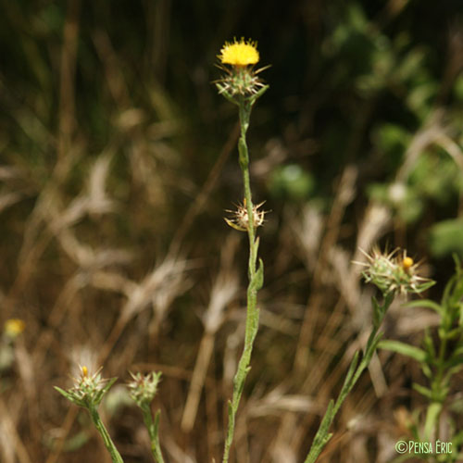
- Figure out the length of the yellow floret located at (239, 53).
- 1.3 cm.
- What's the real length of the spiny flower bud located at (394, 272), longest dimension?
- 2.7 cm.
